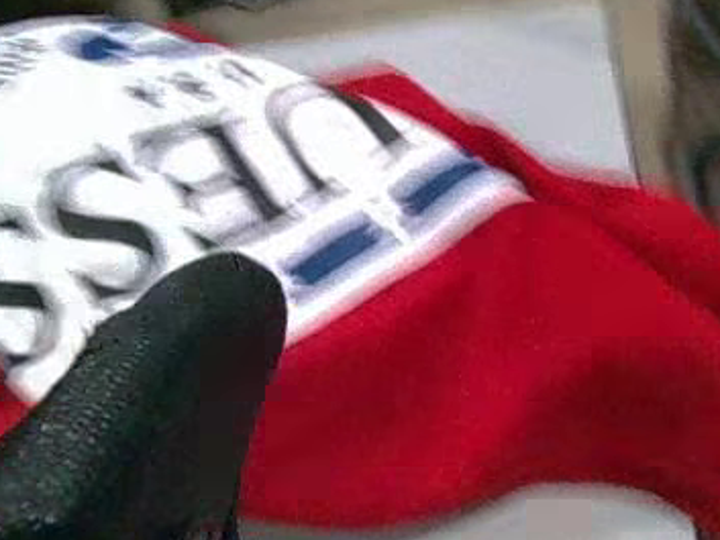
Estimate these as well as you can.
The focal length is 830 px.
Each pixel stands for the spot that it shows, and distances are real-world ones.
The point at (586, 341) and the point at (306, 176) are 8.1 cm apart.
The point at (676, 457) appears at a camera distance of 16.0 cm.
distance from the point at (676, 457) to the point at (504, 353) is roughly 4.1 cm
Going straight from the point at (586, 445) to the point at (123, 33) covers 17.5 cm.
